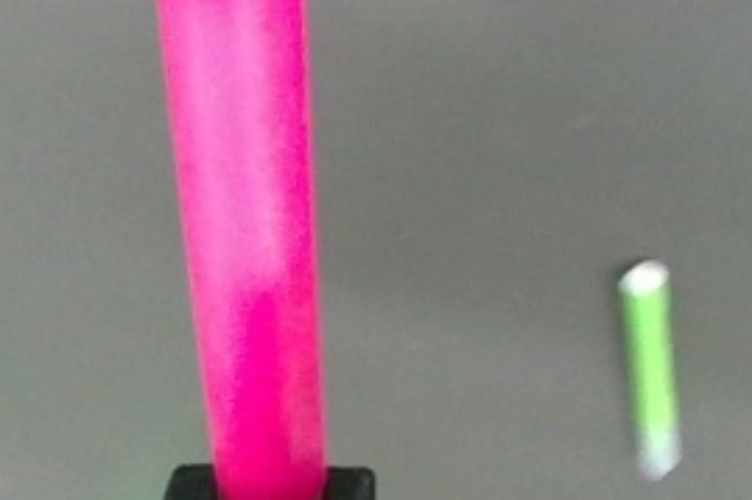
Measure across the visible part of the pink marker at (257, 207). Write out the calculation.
Physical span ≈ 1.5 cm
Opposite edges: (181, 212), (310, 205)
Apparent span = √((310 - 181)² + (212 - 205)²) = 129 px
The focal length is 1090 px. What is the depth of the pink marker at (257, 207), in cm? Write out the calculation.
Distance = focal length · physical span / apparent span = 1090 · 1.5 / 129 = 12.7 cm
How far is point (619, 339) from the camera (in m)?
0.511
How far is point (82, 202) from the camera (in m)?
0.485
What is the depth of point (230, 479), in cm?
14.6
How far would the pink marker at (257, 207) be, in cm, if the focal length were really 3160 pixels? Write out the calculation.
Distance = focal length · physical span / apparent span = 3160 · 1.5 / 129 = 36.7 cm
